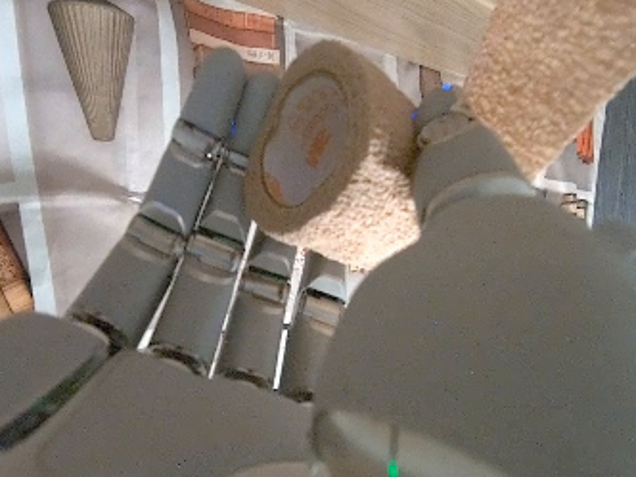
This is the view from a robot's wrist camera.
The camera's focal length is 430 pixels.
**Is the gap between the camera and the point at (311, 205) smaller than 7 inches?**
yep

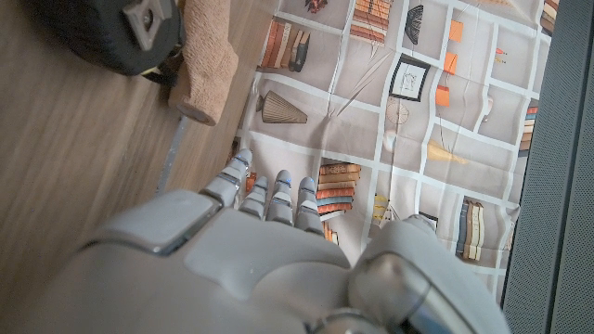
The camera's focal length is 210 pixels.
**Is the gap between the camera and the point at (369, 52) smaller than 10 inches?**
nope

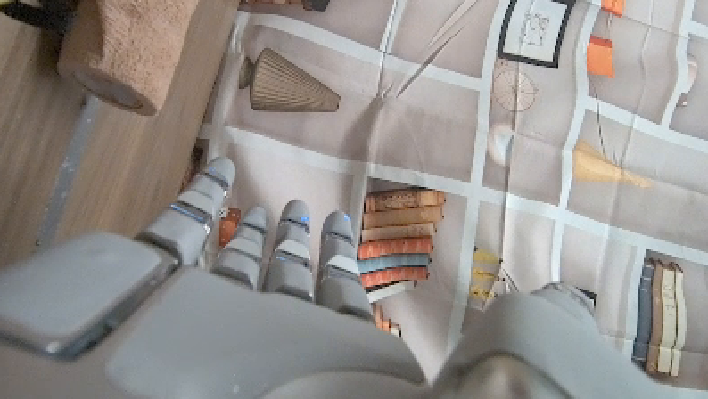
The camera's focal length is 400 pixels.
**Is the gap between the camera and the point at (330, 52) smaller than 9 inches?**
nope

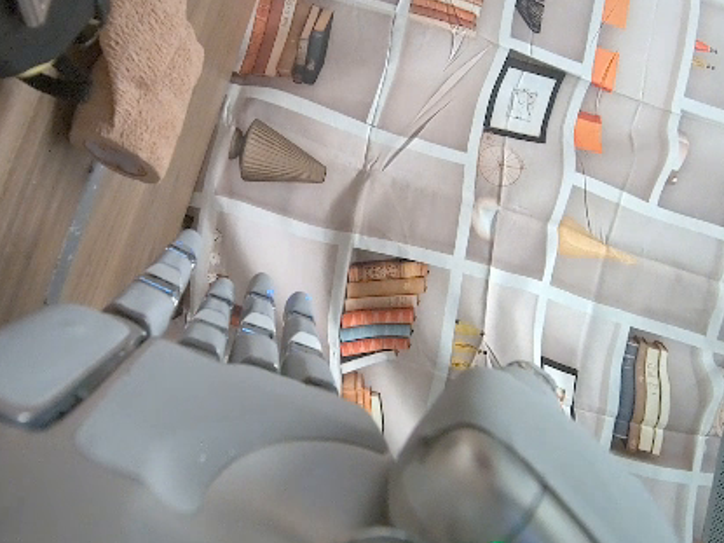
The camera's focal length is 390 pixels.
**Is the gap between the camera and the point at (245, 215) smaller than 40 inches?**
yep

